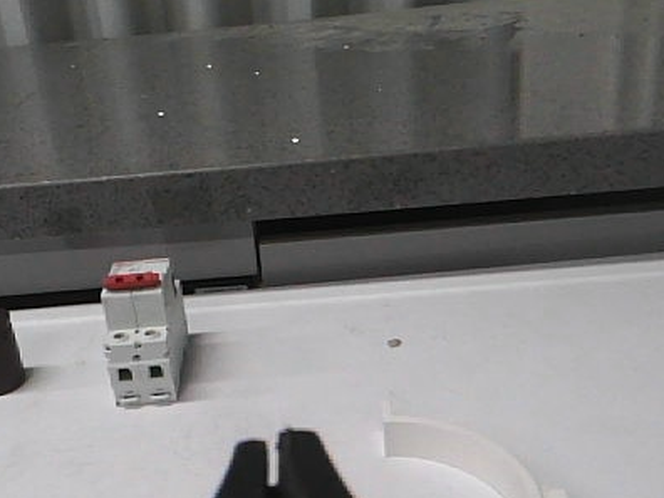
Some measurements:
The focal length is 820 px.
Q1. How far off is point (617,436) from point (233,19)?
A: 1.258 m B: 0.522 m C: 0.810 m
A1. C

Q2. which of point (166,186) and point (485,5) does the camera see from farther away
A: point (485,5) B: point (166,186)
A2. A

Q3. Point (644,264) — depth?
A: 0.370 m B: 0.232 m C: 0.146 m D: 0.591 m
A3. D

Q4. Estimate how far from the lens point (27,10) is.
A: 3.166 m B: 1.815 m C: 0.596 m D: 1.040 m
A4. D

